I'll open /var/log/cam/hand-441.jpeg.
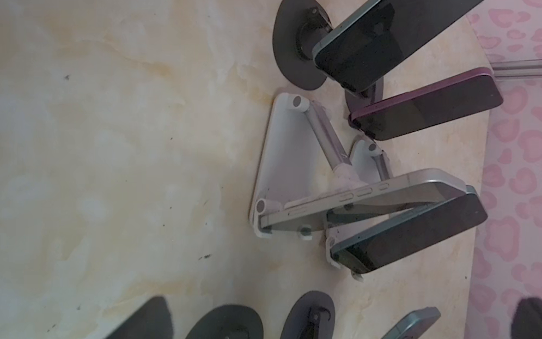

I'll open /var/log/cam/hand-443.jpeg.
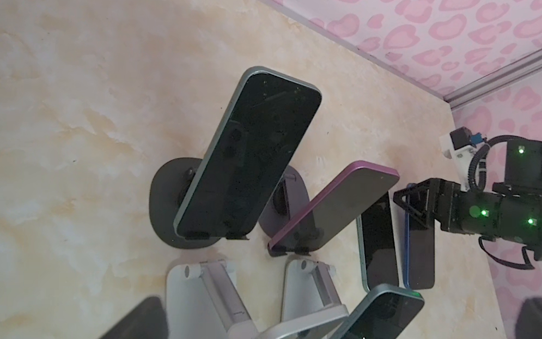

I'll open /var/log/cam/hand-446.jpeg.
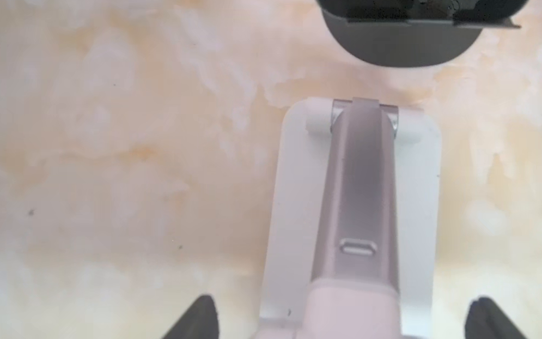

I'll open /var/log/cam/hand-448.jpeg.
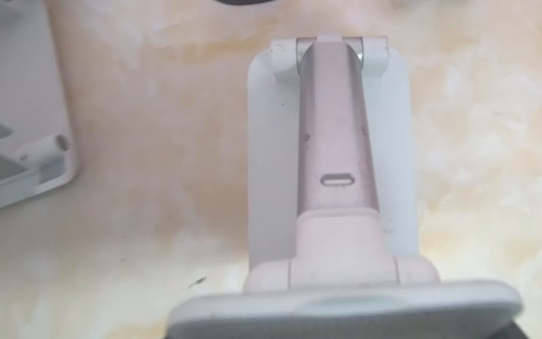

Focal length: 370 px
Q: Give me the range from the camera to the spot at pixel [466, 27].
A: About 19.6cm.
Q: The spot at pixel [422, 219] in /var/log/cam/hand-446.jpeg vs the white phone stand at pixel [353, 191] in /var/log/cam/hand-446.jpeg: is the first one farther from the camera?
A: Yes.
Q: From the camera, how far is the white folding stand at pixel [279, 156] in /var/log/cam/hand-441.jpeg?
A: The camera is 32.2cm from the white folding stand at pixel [279, 156] in /var/log/cam/hand-441.jpeg.
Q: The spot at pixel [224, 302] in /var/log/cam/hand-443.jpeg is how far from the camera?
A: I'd say 32.7cm.
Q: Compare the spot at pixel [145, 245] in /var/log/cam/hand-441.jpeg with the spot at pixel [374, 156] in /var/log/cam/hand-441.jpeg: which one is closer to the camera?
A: Pretty sure it's the spot at pixel [145, 245] in /var/log/cam/hand-441.jpeg.
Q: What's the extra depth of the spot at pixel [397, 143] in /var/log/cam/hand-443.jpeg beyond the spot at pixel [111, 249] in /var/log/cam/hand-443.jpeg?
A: Something like 29.8cm.
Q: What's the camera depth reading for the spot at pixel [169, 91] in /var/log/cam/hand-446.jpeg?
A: About 17.7cm.
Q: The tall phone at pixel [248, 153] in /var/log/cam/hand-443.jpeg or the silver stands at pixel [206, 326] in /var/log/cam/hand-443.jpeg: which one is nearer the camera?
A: That would be the tall phone.
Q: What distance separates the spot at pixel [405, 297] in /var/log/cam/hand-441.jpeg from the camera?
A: It's about 53.1cm away.
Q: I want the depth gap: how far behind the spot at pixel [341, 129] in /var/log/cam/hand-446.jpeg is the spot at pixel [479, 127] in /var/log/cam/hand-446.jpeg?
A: Depth difference is 3.0cm.
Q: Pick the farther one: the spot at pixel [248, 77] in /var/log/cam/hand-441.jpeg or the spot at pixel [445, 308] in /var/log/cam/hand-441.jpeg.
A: The spot at pixel [445, 308] in /var/log/cam/hand-441.jpeg lies farther out.
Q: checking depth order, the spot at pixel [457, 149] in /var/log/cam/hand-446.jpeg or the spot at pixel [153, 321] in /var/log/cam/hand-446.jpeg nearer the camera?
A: Looks like the spot at pixel [457, 149] in /var/log/cam/hand-446.jpeg.
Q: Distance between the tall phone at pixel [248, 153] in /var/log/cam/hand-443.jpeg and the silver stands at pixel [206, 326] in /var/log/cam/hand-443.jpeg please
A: Just about 16.0cm.
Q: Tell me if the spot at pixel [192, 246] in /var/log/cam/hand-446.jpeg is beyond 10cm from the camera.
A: Yes.
